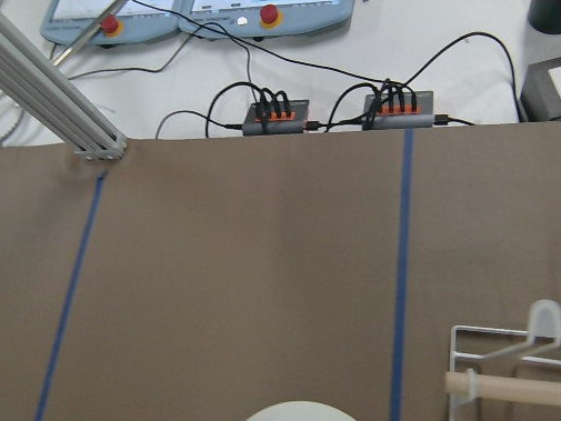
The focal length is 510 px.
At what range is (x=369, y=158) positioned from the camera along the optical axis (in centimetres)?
60.3

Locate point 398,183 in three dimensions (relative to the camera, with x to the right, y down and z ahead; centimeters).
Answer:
(13.2, -3.0, 58.1)

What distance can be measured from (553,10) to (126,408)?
0.726 m

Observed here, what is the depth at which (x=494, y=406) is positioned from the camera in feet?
1.550

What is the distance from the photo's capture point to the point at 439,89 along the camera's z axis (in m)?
0.731

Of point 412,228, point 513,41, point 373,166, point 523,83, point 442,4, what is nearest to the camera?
point 412,228

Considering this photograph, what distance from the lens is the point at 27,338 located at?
0.624 meters

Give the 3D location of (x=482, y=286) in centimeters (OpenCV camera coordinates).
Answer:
(20.1, 7.5, 51.7)

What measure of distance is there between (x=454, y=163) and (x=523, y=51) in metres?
0.265

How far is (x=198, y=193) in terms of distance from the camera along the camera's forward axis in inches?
25.33

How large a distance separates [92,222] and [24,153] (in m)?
0.182

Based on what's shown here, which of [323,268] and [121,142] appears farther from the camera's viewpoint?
[121,142]

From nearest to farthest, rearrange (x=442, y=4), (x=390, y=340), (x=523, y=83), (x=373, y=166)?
(x=390, y=340) < (x=373, y=166) < (x=523, y=83) < (x=442, y=4)

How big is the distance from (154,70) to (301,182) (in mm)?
429

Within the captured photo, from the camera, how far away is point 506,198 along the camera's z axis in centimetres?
54.5

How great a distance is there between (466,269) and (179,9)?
658 millimetres

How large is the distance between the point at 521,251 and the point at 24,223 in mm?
617

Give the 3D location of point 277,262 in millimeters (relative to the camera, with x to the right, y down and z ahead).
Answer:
(-4, 59, 580)

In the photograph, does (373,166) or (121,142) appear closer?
(373,166)

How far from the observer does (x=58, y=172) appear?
71.5 cm

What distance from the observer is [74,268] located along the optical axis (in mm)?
646

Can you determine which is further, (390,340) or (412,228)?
(412,228)

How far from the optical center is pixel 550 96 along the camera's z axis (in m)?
0.614
